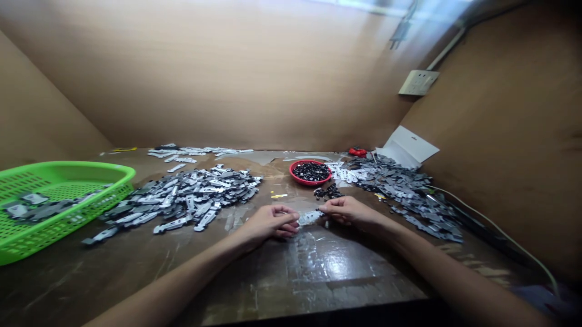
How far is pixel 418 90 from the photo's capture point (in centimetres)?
50.1

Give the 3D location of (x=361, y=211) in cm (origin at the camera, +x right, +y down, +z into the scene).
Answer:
(13.5, 13.2, 28.6)

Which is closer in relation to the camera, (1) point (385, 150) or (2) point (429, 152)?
(2) point (429, 152)

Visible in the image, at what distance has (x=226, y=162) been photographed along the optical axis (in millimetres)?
550

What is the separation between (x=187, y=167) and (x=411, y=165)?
84.0cm

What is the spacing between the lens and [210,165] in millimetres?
528

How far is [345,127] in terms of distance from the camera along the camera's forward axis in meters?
0.64

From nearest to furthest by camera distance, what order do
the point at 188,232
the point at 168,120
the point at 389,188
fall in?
1. the point at 188,232
2. the point at 389,188
3. the point at 168,120

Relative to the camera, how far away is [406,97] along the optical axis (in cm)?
55.4

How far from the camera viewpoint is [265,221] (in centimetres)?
25.8

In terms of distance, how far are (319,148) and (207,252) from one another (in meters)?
0.60

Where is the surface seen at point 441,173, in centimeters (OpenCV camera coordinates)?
(48.2, 4.9, 46.6)

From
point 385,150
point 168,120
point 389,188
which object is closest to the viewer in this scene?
point 389,188

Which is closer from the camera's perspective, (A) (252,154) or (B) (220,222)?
(B) (220,222)

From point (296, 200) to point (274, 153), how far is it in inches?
12.96

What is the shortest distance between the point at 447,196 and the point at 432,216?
0.14m

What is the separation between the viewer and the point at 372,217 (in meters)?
0.28

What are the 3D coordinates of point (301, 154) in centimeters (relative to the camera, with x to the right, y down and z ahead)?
(3.6, -5.2, 67.7)

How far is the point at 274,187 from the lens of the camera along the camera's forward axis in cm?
44.8

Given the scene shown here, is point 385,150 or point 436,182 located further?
point 385,150

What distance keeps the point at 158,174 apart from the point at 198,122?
0.990 feet

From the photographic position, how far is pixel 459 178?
42.6cm

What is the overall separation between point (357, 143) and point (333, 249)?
58.2cm
